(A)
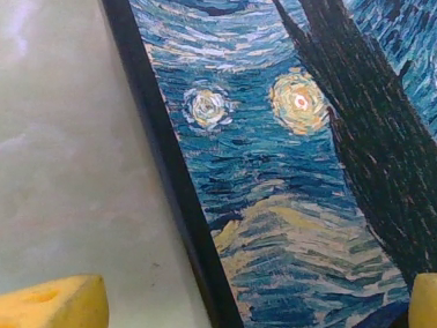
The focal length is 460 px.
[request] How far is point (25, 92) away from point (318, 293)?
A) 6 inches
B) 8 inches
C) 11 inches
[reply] A
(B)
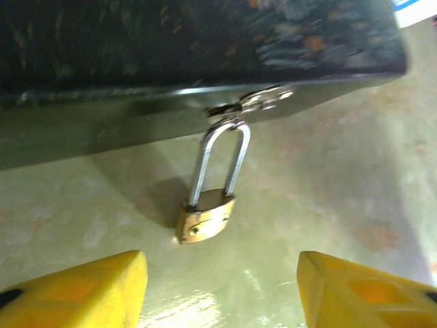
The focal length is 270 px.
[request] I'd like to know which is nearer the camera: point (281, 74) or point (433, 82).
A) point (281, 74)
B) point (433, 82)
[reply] A
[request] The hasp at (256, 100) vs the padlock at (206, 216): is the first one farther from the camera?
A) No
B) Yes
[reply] A
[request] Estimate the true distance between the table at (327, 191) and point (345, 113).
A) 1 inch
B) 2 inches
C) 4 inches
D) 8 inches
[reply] C
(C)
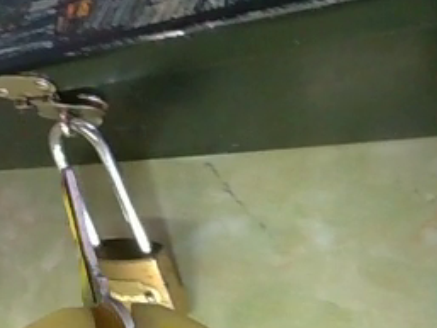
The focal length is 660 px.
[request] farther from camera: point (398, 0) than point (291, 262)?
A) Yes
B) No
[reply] B
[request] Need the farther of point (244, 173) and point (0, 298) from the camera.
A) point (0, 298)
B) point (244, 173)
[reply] A
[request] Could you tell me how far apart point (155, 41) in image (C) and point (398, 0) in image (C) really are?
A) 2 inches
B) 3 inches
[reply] A
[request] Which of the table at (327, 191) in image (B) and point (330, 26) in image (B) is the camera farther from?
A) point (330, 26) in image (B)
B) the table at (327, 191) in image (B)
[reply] B
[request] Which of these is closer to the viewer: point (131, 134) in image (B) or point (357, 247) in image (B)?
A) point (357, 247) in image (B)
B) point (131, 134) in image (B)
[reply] B
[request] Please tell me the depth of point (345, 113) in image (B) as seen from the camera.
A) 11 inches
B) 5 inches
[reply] A
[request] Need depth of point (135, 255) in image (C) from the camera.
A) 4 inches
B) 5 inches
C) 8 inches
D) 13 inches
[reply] C
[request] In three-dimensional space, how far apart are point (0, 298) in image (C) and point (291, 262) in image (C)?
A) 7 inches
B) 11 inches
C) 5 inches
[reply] C
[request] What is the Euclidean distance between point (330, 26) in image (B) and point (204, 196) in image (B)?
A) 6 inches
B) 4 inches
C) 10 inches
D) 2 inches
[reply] B
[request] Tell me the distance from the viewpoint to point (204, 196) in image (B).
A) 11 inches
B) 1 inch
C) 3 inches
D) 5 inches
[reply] D
